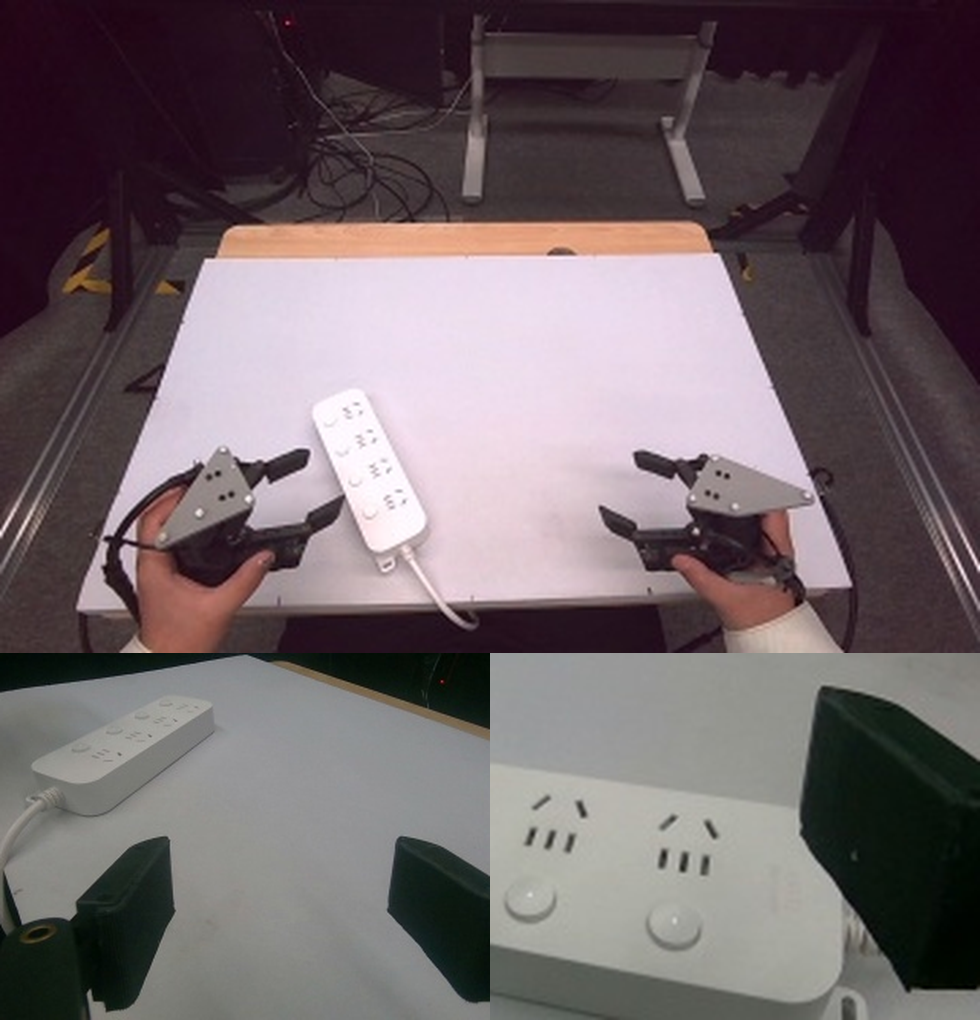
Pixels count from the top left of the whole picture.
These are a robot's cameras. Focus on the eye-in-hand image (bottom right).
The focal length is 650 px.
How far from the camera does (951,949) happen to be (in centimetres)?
9.0

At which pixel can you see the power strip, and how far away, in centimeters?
(608, 906), 18.9 centimeters

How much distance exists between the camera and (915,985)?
9.3 centimetres

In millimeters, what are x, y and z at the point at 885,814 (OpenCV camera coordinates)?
(19, -3, 95)

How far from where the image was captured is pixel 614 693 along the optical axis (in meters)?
0.29

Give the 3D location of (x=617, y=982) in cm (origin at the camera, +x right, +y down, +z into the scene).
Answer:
(-3.3, 4.0, 18.4)

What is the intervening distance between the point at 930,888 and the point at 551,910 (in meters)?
0.12

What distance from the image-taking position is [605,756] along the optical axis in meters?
0.27

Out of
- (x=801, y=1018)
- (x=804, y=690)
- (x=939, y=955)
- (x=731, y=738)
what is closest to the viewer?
(x=939, y=955)

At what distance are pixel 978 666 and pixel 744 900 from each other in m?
0.20

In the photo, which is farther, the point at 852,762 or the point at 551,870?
the point at 551,870

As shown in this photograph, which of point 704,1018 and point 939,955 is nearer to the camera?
point 939,955

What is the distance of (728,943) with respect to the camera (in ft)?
0.62

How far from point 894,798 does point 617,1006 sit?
127mm

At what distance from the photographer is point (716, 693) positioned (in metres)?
0.30

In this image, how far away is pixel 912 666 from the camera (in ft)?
1.08

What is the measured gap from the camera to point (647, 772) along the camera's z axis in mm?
265

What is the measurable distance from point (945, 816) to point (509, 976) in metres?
0.14
